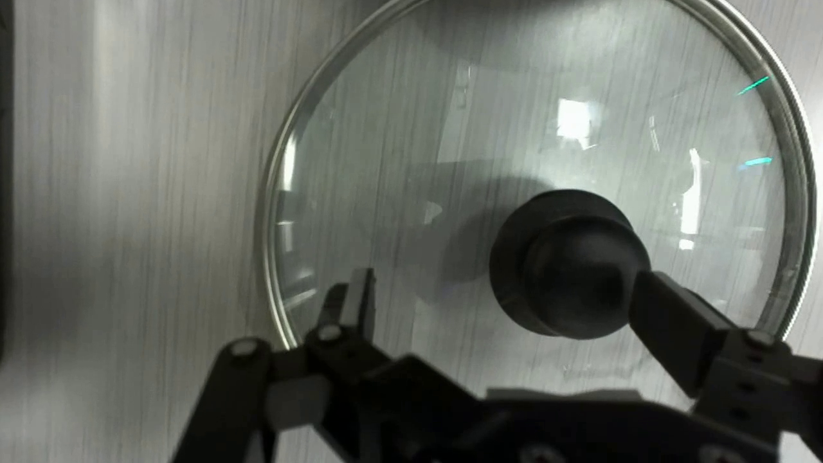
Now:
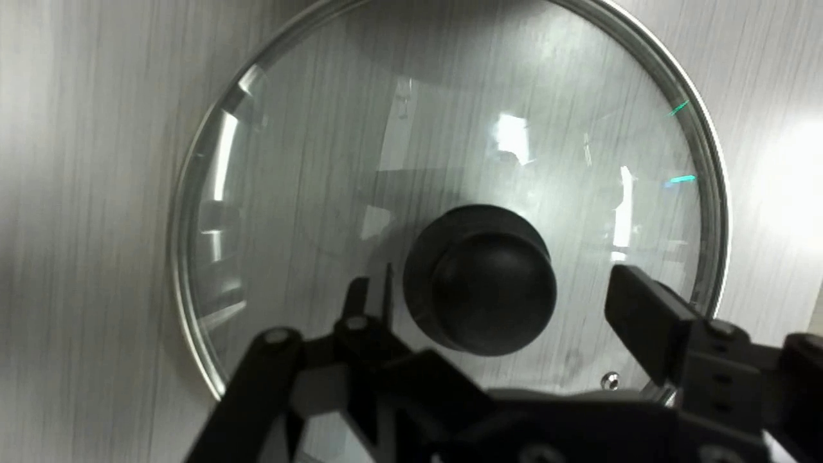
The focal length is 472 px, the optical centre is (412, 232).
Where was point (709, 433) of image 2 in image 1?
on the gripper
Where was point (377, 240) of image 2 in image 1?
[455, 227]
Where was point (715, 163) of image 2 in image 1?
[797, 143]
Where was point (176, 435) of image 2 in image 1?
hidden
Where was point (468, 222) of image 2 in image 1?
[557, 207]
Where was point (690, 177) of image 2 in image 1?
[767, 160]
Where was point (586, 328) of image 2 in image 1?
hidden
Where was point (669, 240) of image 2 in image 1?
[744, 227]
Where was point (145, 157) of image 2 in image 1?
[234, 150]
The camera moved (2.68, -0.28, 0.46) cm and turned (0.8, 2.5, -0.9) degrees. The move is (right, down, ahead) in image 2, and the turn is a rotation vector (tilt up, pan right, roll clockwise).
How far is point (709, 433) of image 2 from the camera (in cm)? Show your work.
Match in image 1: it moves with the camera, so can't triangulate
Estimated depth: about 7.8 cm
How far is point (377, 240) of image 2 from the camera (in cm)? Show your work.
Match in image 1: (455, 227)
Lens distortion: small
Without the rotation = (455, 227) rotated by (-0.8, -2.5, 0.9) degrees = (434, 234)
Disparity in x = 434 - 377 = 57 px
Pixels from centre = 434 - 412 = 22 px
Depth = (focal length * move right - pixels from centre * move ahead) / disparity = (472 * 2.68 - 22 * 0.46) / 57 = (1264.96 - 10.12) / 57 = 1254.84 / 57 = 22.0 cm
